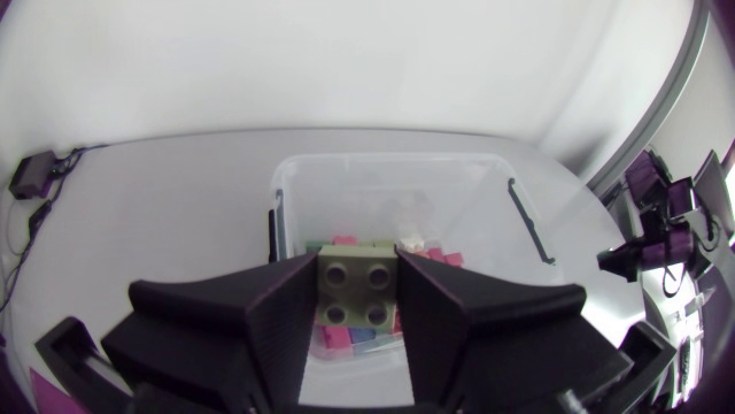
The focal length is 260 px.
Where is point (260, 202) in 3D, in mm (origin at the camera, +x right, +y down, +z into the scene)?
(-158, 25, 405)

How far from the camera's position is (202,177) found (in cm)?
41.3

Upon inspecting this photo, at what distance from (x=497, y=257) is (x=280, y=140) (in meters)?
0.436

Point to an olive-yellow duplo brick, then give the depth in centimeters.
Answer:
(357, 280), 10.1 centimeters

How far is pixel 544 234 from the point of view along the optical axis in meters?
0.244

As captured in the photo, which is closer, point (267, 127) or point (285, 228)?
point (285, 228)

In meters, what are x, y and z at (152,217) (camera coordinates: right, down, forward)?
(-0.349, 0.052, 0.342)

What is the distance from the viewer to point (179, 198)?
0.377 metres

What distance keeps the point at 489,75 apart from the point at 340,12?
14.47 inches

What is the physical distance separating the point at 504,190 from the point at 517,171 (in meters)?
0.370

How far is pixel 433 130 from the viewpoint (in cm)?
62.0

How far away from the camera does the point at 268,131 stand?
1.683ft

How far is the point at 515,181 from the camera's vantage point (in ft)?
0.952

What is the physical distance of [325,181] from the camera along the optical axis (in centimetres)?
25.9

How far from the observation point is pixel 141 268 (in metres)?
0.287

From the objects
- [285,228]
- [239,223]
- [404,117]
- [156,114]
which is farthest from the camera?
[404,117]

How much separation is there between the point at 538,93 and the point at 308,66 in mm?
616

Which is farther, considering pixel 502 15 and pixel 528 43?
pixel 528 43
